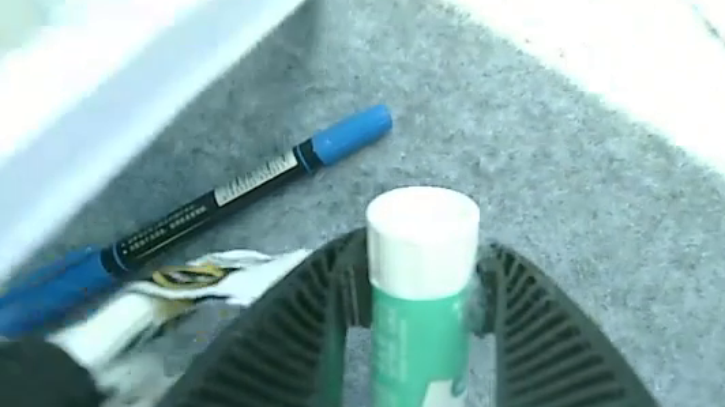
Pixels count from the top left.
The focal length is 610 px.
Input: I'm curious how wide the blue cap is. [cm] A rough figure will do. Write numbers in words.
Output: one centimetre
